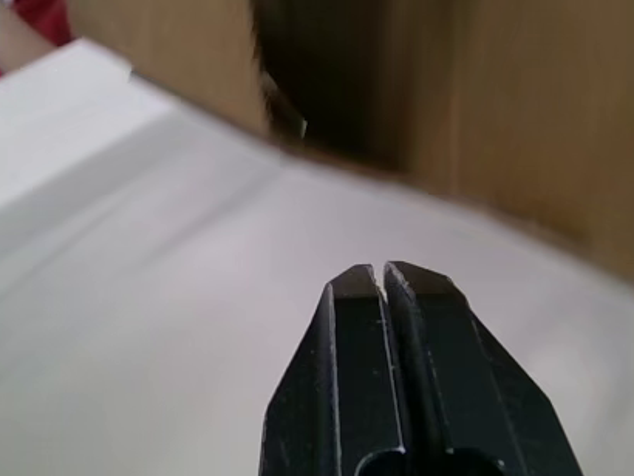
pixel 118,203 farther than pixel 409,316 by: 29.8 centimetres
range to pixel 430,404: 6.3 centimetres
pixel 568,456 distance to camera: 6.0 centimetres
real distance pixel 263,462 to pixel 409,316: 2.6 centimetres
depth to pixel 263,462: 6.1 centimetres
